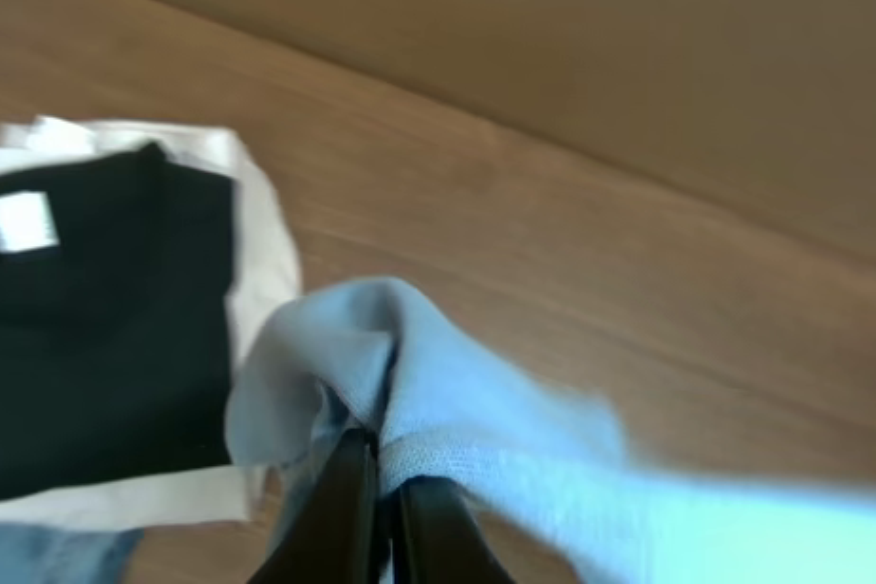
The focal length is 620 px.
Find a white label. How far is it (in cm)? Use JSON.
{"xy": [21, 232], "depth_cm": 37.5}
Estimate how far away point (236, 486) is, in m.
0.401
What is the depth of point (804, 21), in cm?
39.8
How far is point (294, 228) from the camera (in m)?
0.525
